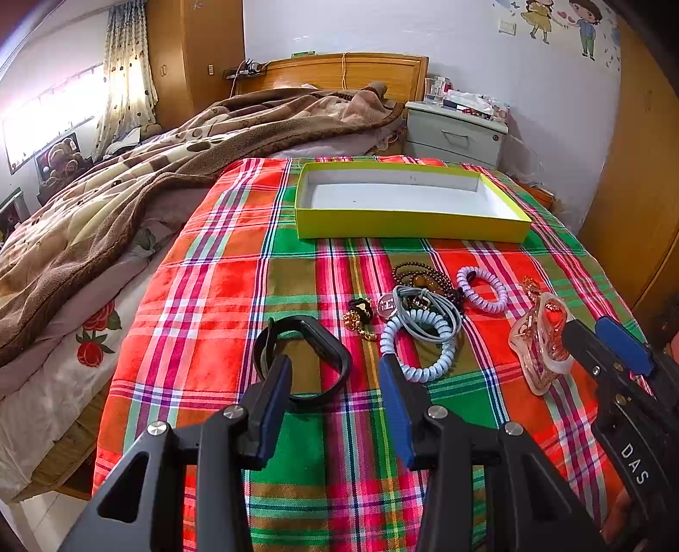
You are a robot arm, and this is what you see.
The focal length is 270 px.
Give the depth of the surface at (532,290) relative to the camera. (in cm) 21.8 cm
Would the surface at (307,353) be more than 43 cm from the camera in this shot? No
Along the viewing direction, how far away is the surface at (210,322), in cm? 18.6 cm
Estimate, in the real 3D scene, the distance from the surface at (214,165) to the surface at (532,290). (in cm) 61.3 cm
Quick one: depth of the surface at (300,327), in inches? 6.9 in
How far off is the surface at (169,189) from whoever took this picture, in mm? 416 mm
